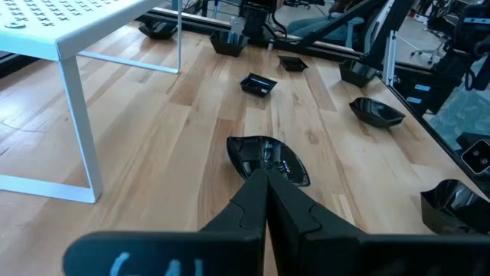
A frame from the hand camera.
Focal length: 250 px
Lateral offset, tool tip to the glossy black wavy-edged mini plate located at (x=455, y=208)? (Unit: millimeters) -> Estimate: 235 mm right.
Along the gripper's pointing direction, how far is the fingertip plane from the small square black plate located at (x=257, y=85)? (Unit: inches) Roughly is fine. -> Around 15 in forward.
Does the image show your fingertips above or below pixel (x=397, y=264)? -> The fingertips appear above pixel (x=397, y=264) in the image.
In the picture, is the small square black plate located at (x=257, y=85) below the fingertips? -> No.
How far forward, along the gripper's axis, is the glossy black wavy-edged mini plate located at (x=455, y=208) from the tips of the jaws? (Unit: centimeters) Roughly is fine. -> Around 15 cm forward.
